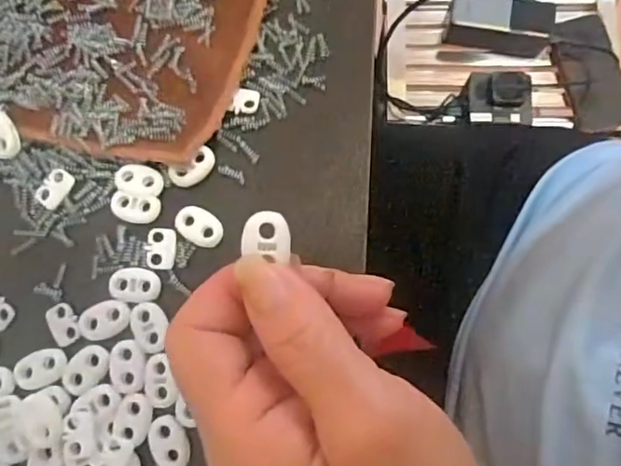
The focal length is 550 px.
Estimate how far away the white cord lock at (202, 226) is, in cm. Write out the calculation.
Edge pixels: (177, 213), (221, 240)
Physical span ≈ 2.3 cm
Apparent span = √((221 − 177)² + (240 − 213)²) = 52 px
Depth = focal length × physical span / apparent span = 550 × 2.3 / 52 = 24.3 cm
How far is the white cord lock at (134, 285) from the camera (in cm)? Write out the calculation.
Edge pixels: (108, 285), (161, 285)
Physical span ≈ 2.4 cm
Apparent span = 161 − 108 = 53 px
Depth = focal length × physical span / apparent span = 550 × 2.4 / 53 = 24.9 cm
